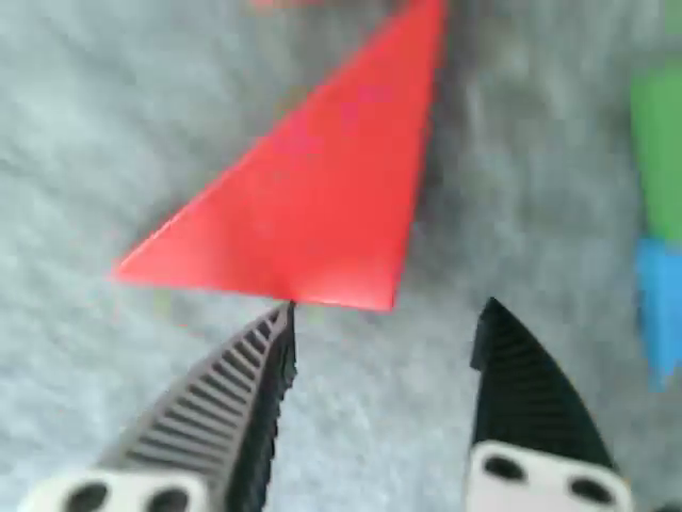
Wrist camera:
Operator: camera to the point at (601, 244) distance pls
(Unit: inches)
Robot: about 4.6 inches
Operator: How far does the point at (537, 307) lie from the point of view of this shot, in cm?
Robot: about 12.3 centimeters
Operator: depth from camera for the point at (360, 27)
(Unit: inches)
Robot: about 3.8 inches
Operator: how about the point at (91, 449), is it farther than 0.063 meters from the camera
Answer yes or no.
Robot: yes
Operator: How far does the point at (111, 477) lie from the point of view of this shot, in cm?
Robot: about 7.2 centimeters
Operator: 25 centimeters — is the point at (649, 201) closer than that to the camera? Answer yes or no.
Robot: yes
